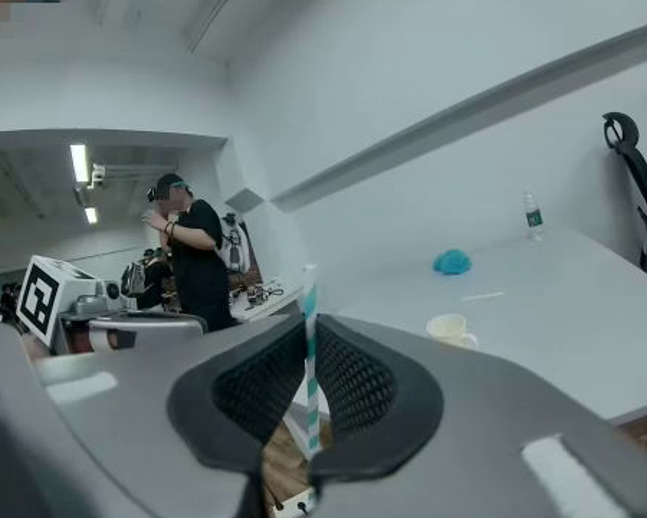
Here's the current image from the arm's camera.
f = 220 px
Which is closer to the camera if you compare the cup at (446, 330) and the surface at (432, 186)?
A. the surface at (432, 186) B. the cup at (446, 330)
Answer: B. the cup at (446, 330)
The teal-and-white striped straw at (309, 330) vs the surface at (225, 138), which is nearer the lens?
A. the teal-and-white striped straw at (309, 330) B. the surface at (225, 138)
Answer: A. the teal-and-white striped straw at (309, 330)
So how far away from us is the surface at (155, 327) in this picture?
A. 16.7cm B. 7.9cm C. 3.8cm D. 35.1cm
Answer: A. 16.7cm
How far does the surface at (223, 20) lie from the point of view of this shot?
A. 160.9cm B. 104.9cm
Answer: B. 104.9cm
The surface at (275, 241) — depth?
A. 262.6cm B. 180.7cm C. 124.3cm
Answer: B. 180.7cm
